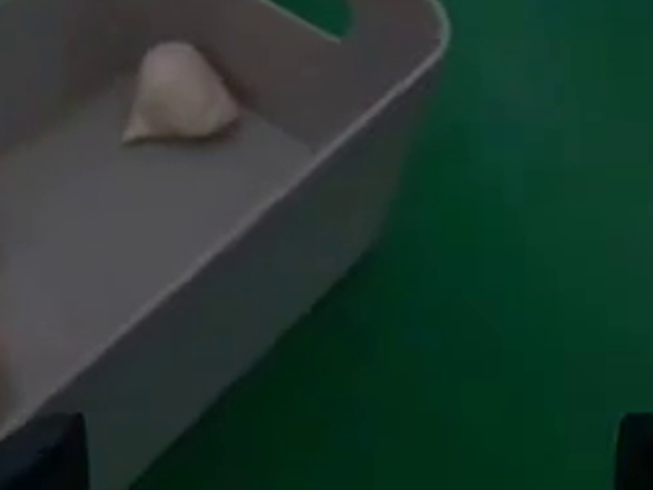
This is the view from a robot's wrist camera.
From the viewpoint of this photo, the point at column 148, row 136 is 30.7 cm away.
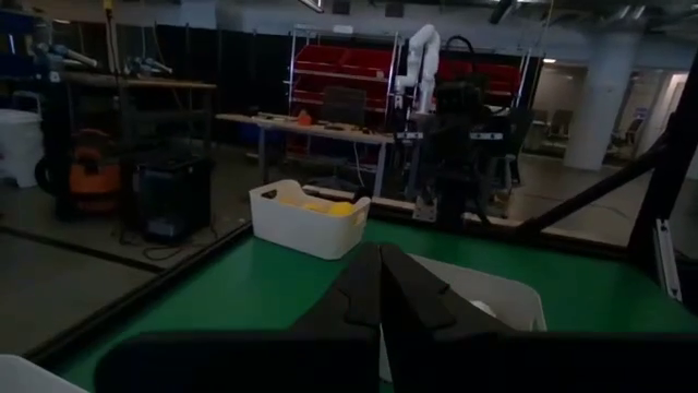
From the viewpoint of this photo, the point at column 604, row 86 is 361.8 cm away.
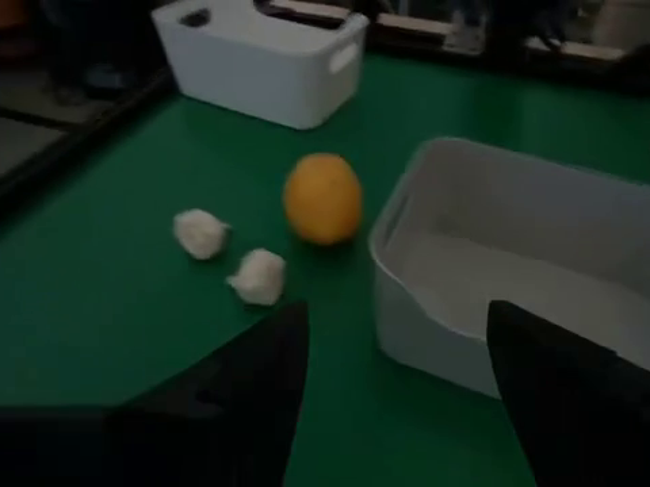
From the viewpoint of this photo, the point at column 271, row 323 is 9.1 cm away.
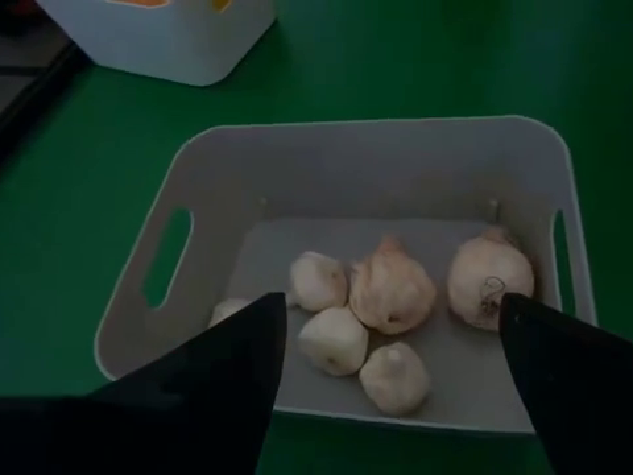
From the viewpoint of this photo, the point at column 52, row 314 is 31.6 cm away.
